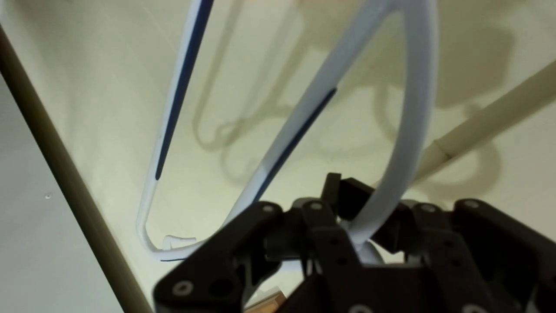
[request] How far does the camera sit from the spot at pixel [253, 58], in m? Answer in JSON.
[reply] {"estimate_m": 0.305}
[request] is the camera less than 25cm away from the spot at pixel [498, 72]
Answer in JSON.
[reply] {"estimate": true}
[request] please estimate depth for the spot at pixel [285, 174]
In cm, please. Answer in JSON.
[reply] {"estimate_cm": 32.7}
